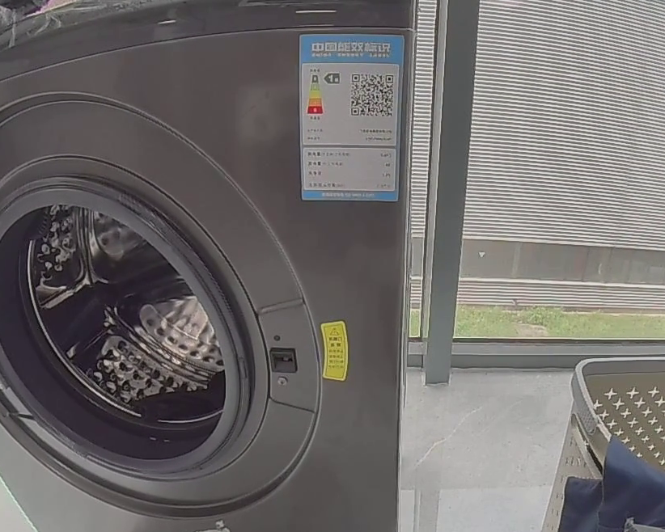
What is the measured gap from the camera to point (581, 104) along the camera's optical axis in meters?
0.93

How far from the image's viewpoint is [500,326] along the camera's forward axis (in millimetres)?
1166

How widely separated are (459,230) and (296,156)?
28.33 inches

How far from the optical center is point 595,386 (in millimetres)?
519

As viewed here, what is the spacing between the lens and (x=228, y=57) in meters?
0.28

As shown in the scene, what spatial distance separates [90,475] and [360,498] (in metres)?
0.35

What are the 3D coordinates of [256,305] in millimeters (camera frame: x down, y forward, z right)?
(31, 349, -63)

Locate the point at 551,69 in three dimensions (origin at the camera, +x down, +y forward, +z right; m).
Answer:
(-0.511, 0.919, 0.522)

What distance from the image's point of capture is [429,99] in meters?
0.92

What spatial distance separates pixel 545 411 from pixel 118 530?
0.95 m

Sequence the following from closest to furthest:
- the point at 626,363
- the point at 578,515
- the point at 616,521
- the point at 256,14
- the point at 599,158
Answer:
the point at 256,14, the point at 616,521, the point at 578,515, the point at 626,363, the point at 599,158

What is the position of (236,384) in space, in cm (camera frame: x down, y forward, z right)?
(10.5, 37.4, -8.9)

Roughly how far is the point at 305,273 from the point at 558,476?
1.727ft

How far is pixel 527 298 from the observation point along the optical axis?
112.9 centimetres

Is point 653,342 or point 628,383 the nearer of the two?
point 628,383

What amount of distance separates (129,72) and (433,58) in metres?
0.77

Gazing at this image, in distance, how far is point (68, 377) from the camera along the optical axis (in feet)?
1.64

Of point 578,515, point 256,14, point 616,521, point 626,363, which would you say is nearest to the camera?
point 256,14

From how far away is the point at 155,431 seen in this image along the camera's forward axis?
0.49 meters

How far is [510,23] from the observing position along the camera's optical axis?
90.0 centimetres

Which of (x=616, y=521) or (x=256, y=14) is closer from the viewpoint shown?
(x=256, y=14)

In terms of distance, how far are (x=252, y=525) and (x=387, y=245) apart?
374 mm

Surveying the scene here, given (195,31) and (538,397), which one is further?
(538,397)
